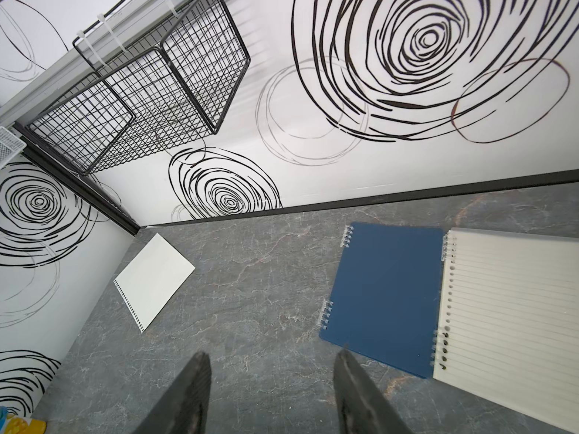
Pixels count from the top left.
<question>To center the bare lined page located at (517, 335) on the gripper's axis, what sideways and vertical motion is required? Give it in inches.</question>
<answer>11.5 inches right / 6.3 inches down</answer>
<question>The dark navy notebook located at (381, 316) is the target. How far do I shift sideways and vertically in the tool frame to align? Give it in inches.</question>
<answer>6.4 inches right / 7.9 inches down</answer>
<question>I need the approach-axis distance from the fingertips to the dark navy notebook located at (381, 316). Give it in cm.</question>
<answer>21.4 centimeters</answer>
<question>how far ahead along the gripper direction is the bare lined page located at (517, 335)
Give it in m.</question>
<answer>0.149 meters</answer>
